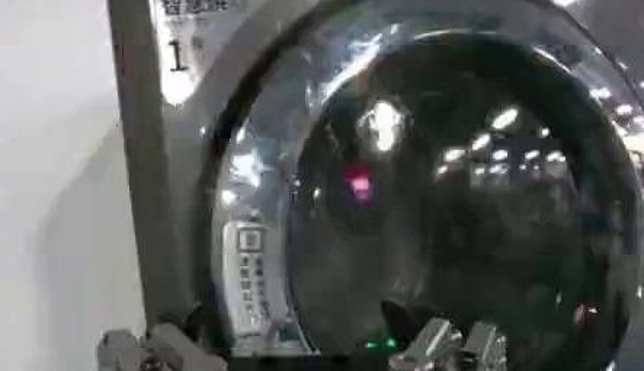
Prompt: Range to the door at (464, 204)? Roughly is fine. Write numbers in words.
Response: five hundred ninety-eight millimetres

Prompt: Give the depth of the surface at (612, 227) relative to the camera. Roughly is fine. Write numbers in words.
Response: six hundred twenty-four millimetres

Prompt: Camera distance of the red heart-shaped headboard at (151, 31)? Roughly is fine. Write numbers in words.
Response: not in the image

